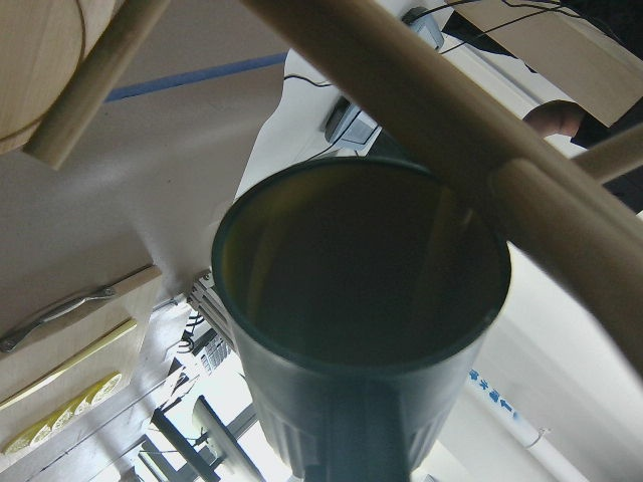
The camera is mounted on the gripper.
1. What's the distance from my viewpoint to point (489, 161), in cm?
12
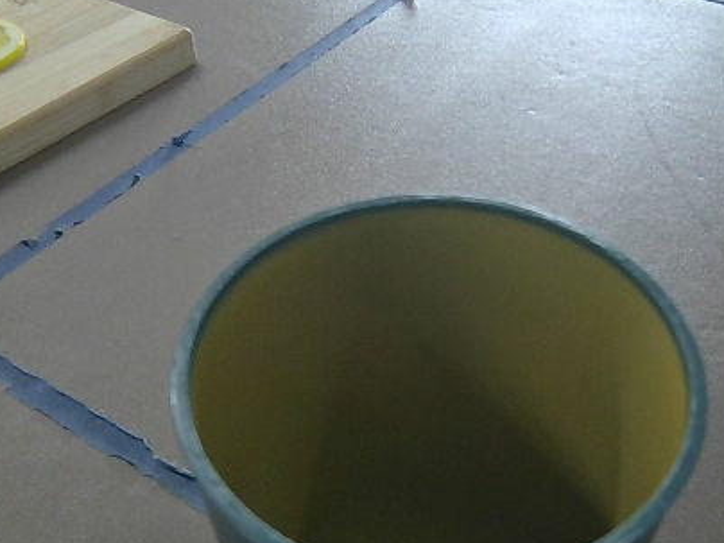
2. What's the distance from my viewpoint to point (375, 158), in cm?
34
